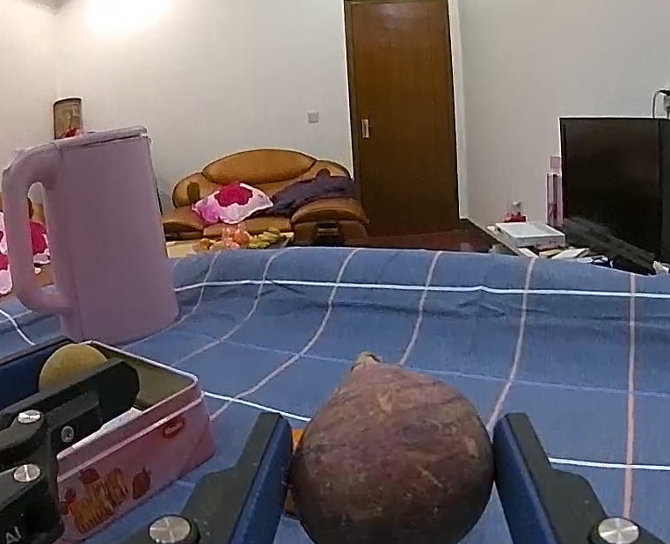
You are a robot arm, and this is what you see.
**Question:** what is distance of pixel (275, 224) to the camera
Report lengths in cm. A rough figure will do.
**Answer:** roughly 337cm

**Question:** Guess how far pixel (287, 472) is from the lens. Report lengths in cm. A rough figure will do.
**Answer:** roughly 11cm

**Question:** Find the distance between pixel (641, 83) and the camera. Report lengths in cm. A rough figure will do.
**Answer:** roughly 164cm

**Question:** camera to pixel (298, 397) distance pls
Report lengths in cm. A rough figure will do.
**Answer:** roughly 38cm

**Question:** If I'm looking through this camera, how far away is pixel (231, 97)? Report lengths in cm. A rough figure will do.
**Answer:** roughly 430cm

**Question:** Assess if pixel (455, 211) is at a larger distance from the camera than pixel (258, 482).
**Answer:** yes

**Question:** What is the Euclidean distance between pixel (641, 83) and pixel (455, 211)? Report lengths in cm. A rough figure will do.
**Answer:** roughly 297cm

